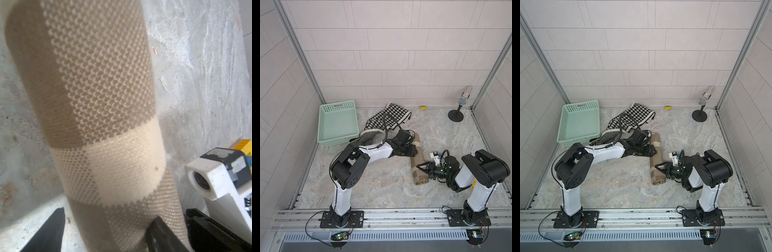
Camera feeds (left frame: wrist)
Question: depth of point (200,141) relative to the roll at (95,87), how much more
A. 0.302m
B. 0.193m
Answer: B

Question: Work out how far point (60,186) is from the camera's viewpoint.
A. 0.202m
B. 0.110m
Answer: B

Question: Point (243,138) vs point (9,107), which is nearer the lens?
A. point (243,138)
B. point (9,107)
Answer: B

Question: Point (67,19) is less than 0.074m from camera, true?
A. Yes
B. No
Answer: A

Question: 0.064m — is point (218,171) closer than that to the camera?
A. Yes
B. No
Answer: B

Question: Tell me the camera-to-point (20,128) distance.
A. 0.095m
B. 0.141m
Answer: A

